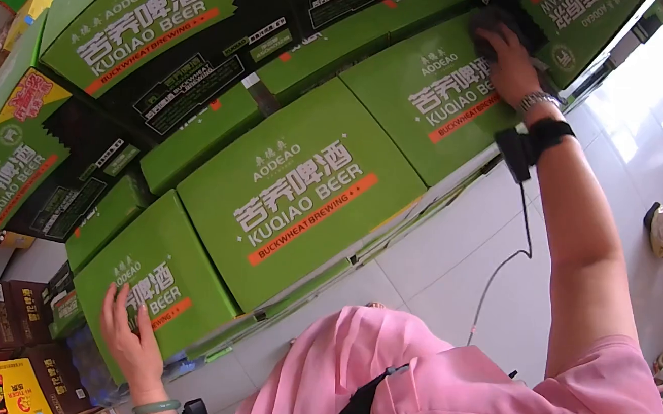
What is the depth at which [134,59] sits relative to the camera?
0.928ft

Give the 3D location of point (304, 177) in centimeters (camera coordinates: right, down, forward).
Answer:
(-3.4, -3.7, 38.8)

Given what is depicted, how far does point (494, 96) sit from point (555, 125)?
12.2 centimetres

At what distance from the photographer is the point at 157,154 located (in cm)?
42.4

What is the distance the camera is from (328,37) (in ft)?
1.440

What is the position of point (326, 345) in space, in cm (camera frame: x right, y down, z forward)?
(-0.6, 17.2, 36.2)

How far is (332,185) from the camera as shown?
384 millimetres

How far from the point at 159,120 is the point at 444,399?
46.7 cm

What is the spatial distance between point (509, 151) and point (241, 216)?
1.159ft

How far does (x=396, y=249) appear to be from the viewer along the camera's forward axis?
1.332 meters

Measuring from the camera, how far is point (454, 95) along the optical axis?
15.82 inches

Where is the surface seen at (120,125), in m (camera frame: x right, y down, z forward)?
(-0.287, -0.118, 0.348)

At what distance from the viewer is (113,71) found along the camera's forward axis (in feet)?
0.902

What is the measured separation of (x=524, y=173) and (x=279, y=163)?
31.3 cm

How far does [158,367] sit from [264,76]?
1.459 ft

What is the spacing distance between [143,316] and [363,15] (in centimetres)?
57.0

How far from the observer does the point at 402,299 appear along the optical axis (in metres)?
1.385

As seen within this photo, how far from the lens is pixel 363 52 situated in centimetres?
44.3
